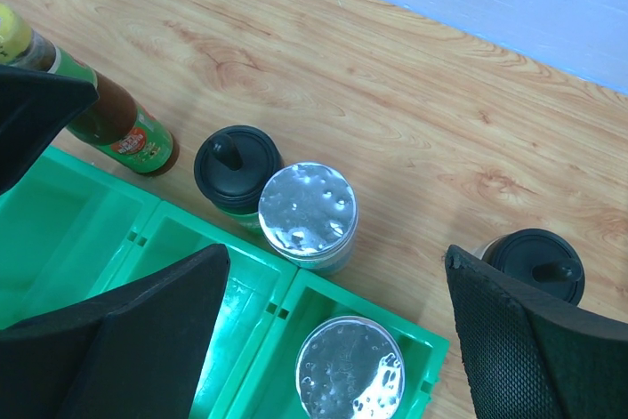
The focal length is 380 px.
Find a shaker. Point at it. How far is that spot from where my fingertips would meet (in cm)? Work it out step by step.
Where the fingertips would meet: pixel (332, 253), depth: about 14.9 cm
Shaker: pixel (237, 161), depth: about 25.7 cm
Forward = object depth - fingertip depth = 25.7 - 14.9 = 10.8 cm
Right of the fingertips: about -6.9 cm
Down from the fingertips: about -4.7 cm
Total distance = sqrt(forward^2 + right^2 + down^2) = sqrt(10.8^2 + (-6.9)^2 + (-4.7)^2) = 13.7 cm
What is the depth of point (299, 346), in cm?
34.3
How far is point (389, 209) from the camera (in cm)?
37.3
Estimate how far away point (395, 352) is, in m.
0.198
